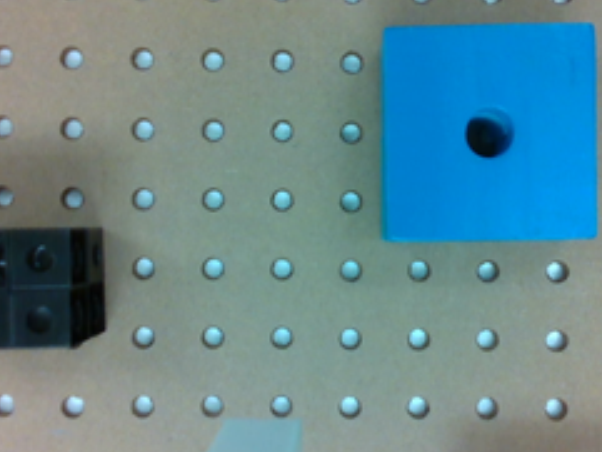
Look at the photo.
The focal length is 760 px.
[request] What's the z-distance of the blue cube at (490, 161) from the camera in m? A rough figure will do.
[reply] 0.25 metres
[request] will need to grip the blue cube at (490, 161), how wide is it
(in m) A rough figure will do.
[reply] 0.07 metres
